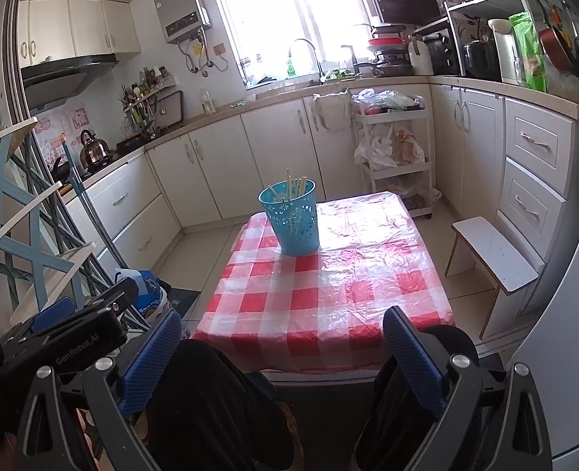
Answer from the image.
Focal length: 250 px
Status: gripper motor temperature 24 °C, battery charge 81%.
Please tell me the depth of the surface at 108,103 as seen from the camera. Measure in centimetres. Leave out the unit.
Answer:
155.0
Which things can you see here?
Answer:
A blue container, a checked tablecloth, white cabinets, a kettle, a faucet, a shelf with plastic bags, a white stool and black gripper jaws.
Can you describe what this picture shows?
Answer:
A black gripper reaches into a kitchen with white cabinets, where a blue container of sticks or utensils stands on a red-and-white checked cloth.
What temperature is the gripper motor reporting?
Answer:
24 °C
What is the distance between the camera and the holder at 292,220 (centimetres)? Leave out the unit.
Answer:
55.3
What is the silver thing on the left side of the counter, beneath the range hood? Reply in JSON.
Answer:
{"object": "kettle"}
